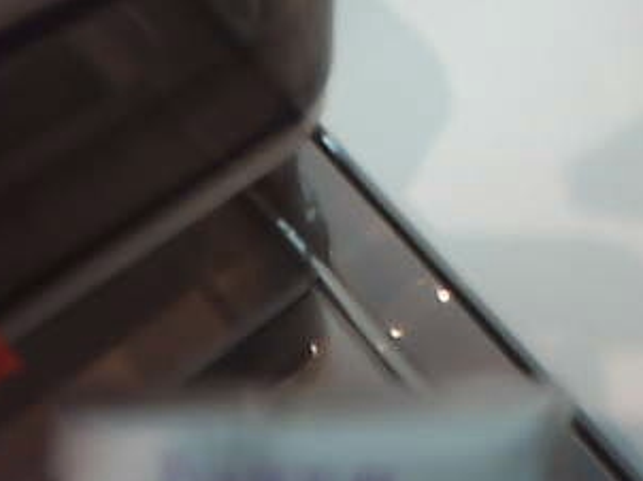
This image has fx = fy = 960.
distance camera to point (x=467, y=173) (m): 0.244
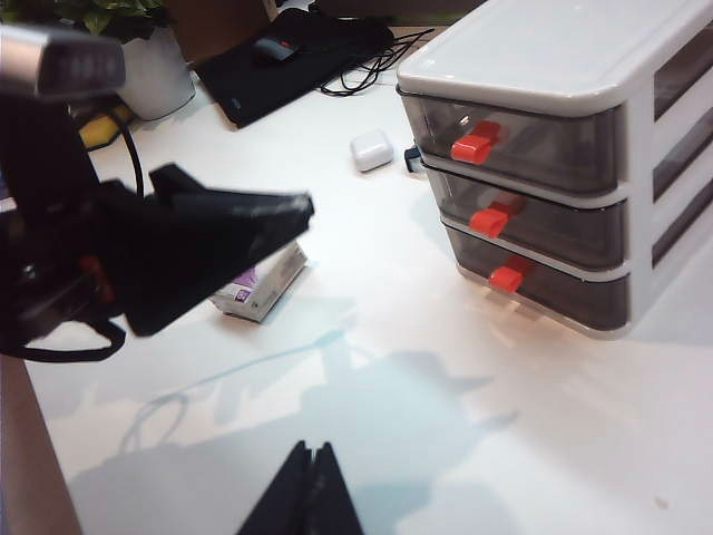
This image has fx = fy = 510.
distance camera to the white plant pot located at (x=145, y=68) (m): 0.871
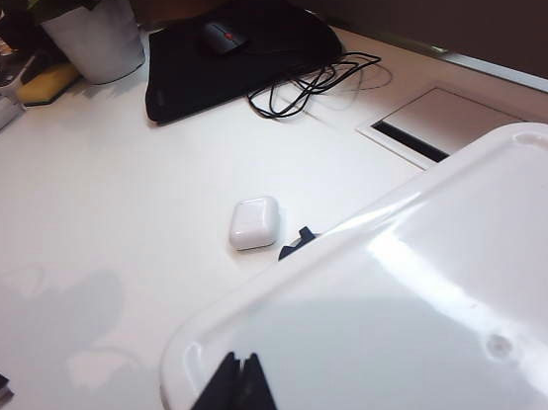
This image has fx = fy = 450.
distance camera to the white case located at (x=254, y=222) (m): 0.399
